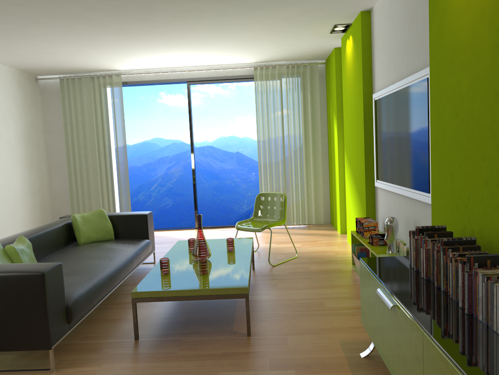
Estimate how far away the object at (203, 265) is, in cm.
333.7
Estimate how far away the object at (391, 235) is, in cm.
356.4
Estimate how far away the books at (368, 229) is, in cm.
429.5
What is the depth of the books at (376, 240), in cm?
389.2
